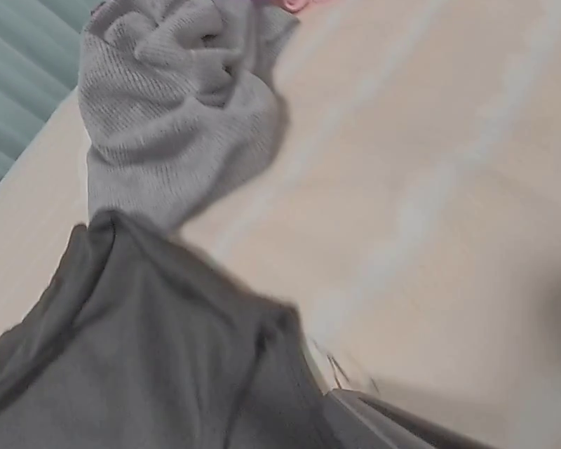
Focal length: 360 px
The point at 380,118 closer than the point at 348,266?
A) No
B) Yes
A
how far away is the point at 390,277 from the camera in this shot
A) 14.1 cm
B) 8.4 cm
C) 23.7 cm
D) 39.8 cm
A
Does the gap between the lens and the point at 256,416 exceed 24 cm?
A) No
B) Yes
A
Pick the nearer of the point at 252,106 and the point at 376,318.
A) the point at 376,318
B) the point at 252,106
A
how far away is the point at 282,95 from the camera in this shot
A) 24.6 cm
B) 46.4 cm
A
